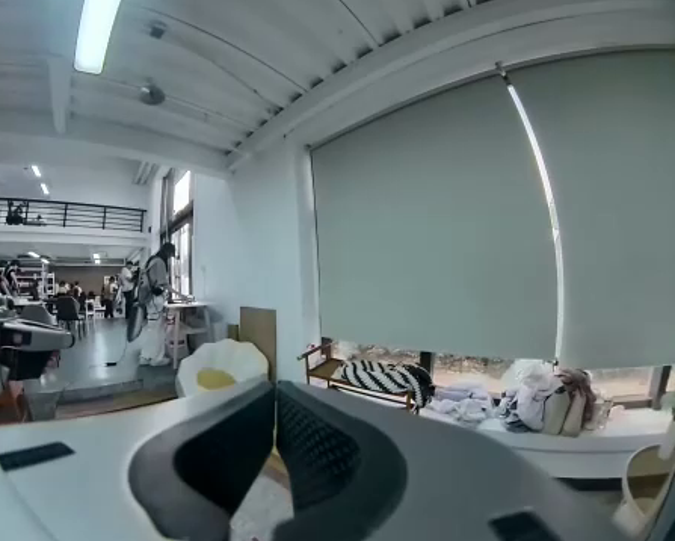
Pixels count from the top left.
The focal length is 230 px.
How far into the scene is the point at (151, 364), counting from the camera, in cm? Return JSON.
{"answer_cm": 191.4}
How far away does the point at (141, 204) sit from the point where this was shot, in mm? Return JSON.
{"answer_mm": 4875}
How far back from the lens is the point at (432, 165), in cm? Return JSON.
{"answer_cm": 147.6}
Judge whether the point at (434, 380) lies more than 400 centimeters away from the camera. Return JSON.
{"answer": false}
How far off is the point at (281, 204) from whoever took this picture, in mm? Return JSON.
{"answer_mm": 2005}
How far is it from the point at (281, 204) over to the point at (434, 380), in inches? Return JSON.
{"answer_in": 75.7}
